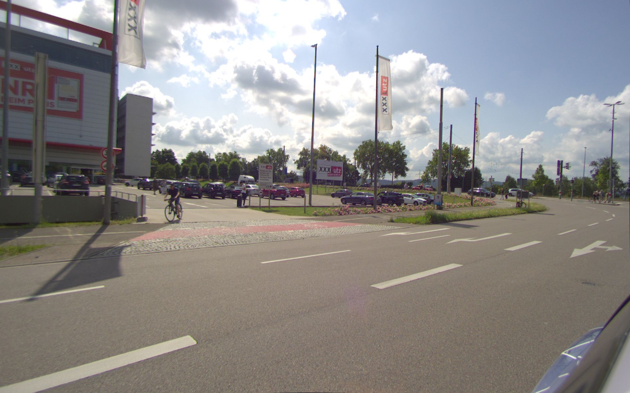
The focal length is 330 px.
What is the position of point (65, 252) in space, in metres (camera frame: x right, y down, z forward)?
(-5.85, 1.37, 7.77)

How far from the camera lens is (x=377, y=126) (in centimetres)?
2264

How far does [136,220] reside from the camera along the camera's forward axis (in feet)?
43.7

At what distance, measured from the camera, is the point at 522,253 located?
845 cm

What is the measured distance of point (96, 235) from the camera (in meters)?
10.0

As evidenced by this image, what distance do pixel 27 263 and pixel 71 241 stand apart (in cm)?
223

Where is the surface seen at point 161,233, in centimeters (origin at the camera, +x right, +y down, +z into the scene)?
(-498, 133, 1088)

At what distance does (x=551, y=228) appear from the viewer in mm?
14766

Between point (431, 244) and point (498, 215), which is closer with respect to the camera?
point (431, 244)

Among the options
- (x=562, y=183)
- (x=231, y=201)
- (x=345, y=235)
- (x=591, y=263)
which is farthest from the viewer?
(x=562, y=183)

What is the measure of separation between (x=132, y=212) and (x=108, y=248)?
21.2ft

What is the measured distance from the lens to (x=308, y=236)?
1201 centimetres

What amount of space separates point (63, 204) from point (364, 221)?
50.7ft

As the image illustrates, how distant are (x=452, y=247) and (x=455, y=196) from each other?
45.3 meters

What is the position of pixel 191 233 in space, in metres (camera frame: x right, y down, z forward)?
(-4.09, 1.36, 11.19)

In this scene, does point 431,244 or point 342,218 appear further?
point 342,218

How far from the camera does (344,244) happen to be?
10.1m

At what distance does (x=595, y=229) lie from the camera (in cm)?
1463

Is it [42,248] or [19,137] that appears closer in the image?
[42,248]

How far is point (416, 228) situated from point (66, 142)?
66.1 meters

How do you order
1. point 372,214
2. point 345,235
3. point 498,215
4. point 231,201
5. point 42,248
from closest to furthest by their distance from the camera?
point 42,248 < point 345,235 < point 372,214 < point 498,215 < point 231,201

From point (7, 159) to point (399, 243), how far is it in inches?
720

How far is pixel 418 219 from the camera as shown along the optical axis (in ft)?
57.6
